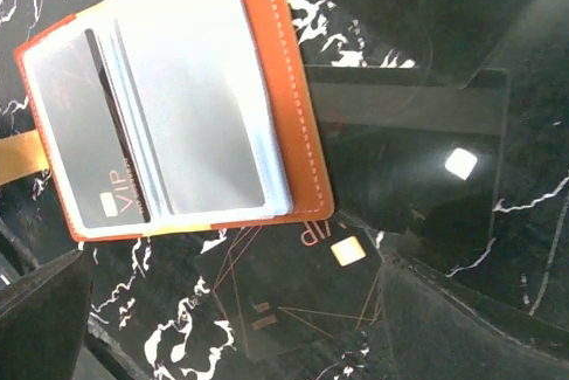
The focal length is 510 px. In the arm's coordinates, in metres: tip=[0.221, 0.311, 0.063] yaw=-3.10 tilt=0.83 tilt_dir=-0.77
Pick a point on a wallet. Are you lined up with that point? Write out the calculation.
Wallet: at (165, 82)
Spot straight below the gripper: (308, 217)
Gap right in the picture ~ -0.061 m
Gap up in the picture ~ 0.046 m
Picture right, in the arm's axes = (cos(yaw), sin(yaw)) = (cos(-3.10), sin(-3.10)) = (-0.999, -0.042)
Picture up, in the arm's axes = (-sin(yaw), cos(yaw)) = (0.042, -0.999)
Move = gap right * picture right + gap up * picture up = -0.061 * (-0.999, -0.042) + 0.046 * (0.042, -0.999) = (0.063, -0.043) m
Goal = tip + move = (0.221, 0.311) + (0.063, -0.043) = (0.284, 0.268) m
Distance to move = sqrt(0.063**2 + (-0.043)**2) = 0.076 m
Lined up (within 0.02 m)? 0.076 >= 0.02, so no
